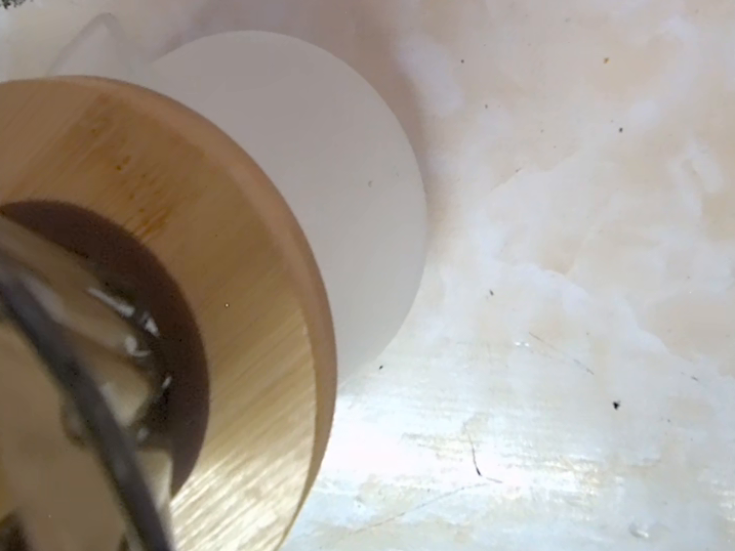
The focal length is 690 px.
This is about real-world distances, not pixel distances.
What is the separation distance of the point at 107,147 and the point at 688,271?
15.8 cm

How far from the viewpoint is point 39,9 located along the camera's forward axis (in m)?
0.22

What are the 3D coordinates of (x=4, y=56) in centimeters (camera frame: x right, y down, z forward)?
(-12.1, -6.9, 22.9)

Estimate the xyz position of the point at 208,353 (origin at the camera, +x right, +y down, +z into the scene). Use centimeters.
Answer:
(-2.7, 1.1, 12.6)

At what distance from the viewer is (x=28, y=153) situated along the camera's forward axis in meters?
0.12

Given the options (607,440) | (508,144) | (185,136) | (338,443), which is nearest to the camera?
(185,136)

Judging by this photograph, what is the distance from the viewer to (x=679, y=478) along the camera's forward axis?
0.22 m

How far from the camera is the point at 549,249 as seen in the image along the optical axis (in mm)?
204

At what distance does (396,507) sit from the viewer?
242mm

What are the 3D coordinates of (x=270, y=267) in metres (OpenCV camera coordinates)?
(-0.016, -0.002, 0.119)

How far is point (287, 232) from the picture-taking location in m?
0.12

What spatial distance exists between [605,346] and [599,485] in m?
0.04

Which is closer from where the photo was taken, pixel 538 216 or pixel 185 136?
pixel 185 136

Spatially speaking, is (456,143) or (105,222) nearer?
(105,222)

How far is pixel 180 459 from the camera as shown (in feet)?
0.44

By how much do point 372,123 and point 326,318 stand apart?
0.09 metres

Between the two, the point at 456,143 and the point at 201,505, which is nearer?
the point at 201,505

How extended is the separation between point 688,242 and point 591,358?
0.142ft

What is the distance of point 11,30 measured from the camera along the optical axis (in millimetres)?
225

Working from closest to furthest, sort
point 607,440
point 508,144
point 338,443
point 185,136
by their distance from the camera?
1. point 185,136
2. point 508,144
3. point 607,440
4. point 338,443

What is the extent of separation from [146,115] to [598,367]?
0.15 metres

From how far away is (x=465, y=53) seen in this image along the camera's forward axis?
0.19 metres

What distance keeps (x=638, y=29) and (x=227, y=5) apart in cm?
12.2
